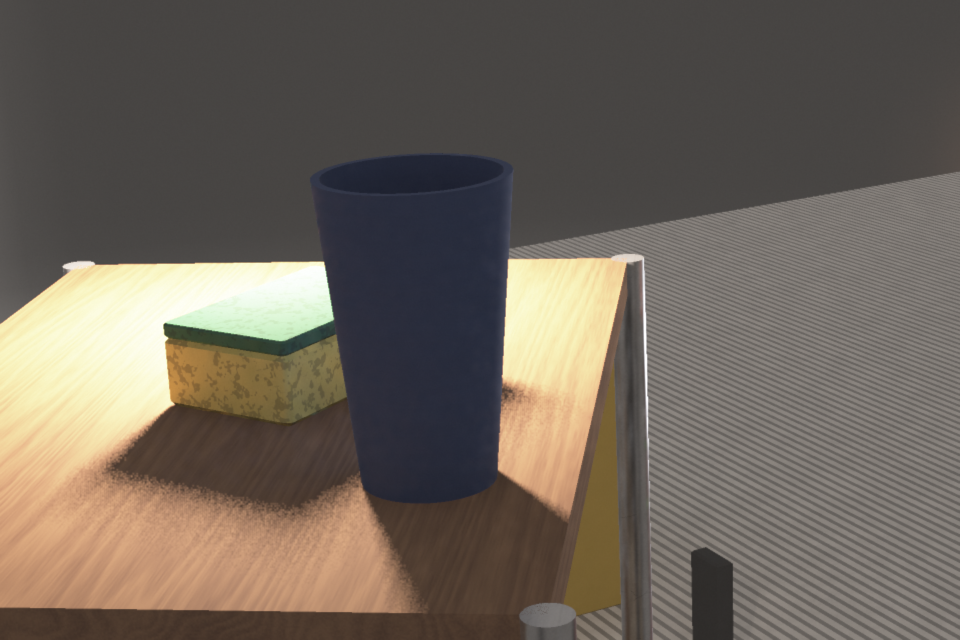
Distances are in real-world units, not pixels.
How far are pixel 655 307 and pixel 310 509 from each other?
4811 mm

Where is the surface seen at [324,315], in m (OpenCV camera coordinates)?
(-0.060, -0.002, 0.713)

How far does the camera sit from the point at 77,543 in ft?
1.950

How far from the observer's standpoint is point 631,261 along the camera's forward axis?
0.903 metres

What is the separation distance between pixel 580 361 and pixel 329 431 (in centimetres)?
12.0

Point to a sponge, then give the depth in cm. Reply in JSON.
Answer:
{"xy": [259, 352], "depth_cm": 69.0}

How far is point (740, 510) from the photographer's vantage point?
153.11 inches

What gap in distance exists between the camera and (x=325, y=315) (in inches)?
28.08

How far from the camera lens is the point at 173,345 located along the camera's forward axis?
2.340 feet

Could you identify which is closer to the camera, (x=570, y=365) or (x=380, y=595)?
(x=380, y=595)

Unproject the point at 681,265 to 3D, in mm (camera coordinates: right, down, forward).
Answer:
(635, -172, 5831)

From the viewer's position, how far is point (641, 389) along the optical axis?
0.922 metres

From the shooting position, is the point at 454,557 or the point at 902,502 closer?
the point at 454,557

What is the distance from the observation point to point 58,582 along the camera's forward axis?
566 mm

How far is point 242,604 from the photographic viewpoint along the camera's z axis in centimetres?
54.4

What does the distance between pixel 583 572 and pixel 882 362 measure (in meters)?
1.661

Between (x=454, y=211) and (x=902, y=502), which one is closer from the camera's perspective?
(x=454, y=211)

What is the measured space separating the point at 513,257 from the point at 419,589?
5.491m
